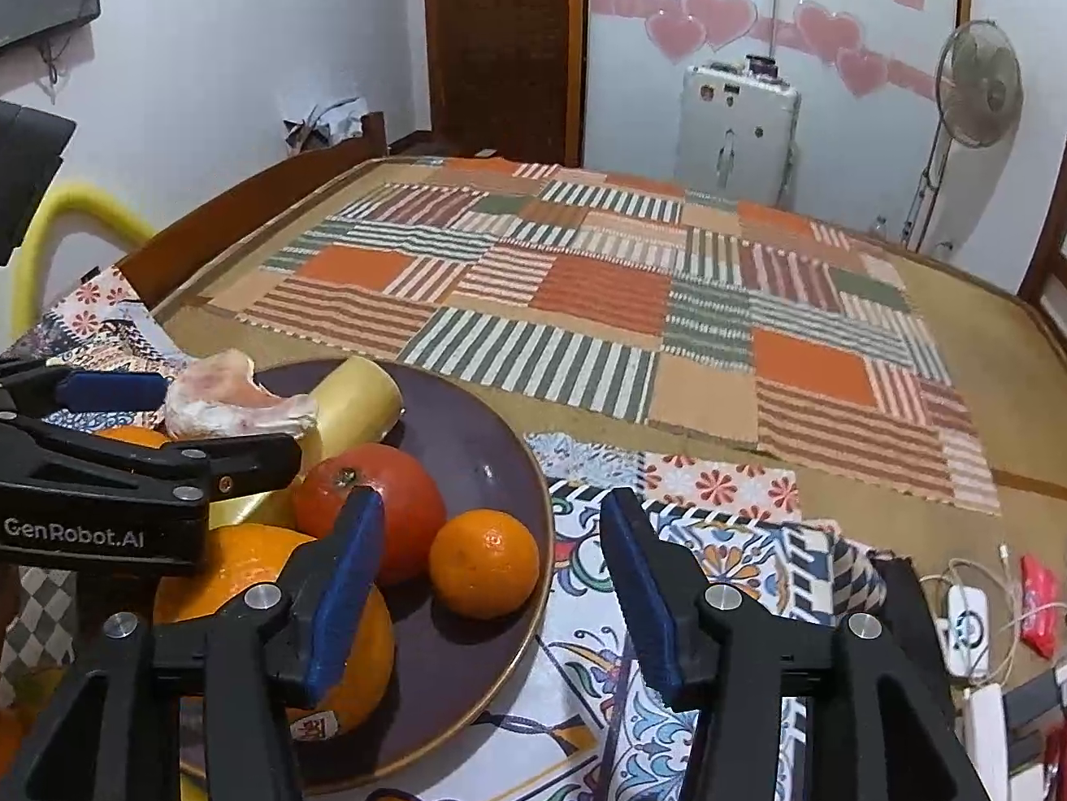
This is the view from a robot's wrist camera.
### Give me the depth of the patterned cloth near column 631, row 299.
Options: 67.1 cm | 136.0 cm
67.1 cm

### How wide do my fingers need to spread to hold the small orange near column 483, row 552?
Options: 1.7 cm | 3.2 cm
3.2 cm

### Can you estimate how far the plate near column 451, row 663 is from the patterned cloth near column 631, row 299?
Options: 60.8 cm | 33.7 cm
60.8 cm

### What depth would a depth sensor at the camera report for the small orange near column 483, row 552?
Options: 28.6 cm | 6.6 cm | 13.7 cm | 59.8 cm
13.7 cm

